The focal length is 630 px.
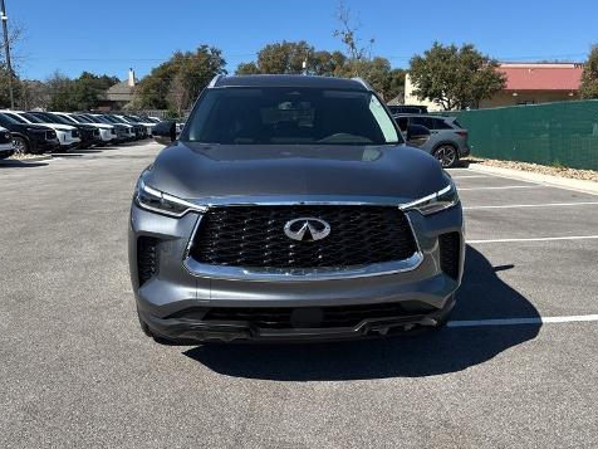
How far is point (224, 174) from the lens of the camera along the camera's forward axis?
3.56 metres

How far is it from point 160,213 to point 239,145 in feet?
3.85

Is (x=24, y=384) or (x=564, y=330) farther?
(x=564, y=330)

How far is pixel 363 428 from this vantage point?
3.10 metres

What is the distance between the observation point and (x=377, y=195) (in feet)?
11.1

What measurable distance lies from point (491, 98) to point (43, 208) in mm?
49424

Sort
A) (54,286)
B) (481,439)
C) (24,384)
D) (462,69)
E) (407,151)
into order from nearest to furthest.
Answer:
(481,439) → (24,384) → (407,151) → (54,286) → (462,69)

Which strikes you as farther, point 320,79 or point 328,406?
point 320,79

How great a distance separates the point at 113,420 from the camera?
10.5 ft

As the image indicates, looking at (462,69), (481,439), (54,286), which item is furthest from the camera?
(462,69)

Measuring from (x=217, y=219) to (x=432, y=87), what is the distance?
1944 inches

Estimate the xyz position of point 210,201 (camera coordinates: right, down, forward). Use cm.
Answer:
(-46, -12, 332)

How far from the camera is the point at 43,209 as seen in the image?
10376 millimetres

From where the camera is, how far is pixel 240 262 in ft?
10.8

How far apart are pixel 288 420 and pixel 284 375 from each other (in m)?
0.53

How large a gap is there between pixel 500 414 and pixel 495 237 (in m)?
4.99

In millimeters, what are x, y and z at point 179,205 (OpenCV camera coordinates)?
(-636, -99, 3400)

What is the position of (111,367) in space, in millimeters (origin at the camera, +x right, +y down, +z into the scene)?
(-1137, 869, 3855)

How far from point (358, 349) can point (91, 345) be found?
5.82ft

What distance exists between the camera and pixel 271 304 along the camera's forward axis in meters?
3.17

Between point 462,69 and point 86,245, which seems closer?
point 86,245

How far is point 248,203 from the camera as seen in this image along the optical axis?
3.27m

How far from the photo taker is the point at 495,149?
75.6 ft
